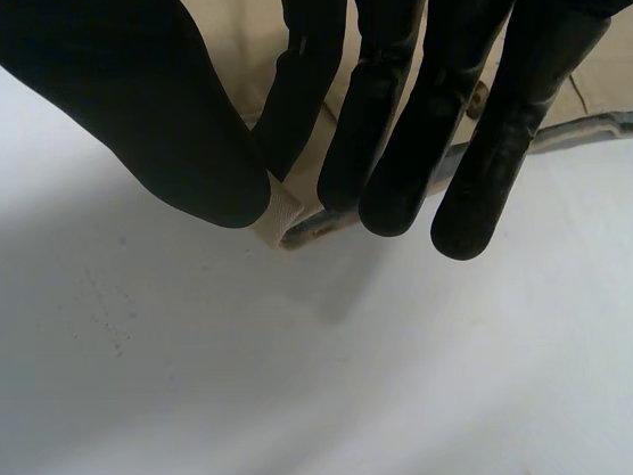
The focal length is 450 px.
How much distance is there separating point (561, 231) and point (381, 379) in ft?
0.468

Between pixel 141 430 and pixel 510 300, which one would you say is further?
pixel 510 300

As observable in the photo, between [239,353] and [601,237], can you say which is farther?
[601,237]

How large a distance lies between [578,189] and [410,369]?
16.1 centimetres

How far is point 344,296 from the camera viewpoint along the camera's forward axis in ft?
0.604

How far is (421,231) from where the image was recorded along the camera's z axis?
0.209 metres

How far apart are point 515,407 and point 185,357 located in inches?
6.00

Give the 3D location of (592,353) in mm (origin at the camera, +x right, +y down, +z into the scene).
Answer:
(148, 62, 235)

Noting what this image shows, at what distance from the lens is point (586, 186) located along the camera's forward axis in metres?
0.266

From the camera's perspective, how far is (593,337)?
23.8 centimetres

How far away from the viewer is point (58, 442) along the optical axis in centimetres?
13.9

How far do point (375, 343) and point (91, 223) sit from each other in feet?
0.382

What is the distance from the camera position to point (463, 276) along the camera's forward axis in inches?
8.38

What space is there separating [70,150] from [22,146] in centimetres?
1.4

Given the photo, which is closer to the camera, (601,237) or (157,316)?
(157,316)

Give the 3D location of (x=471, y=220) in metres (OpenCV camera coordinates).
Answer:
(0.040, -0.004, 0.116)

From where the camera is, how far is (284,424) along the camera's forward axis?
0.535 ft

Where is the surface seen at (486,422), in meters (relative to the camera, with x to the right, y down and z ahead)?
(0.077, 0.083, 0.198)

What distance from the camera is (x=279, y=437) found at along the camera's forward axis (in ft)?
0.530

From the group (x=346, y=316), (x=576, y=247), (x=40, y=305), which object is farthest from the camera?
(x=576, y=247)

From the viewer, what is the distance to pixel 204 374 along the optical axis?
0.516 ft

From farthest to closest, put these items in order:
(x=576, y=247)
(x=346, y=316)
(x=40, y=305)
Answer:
(x=576, y=247) → (x=346, y=316) → (x=40, y=305)
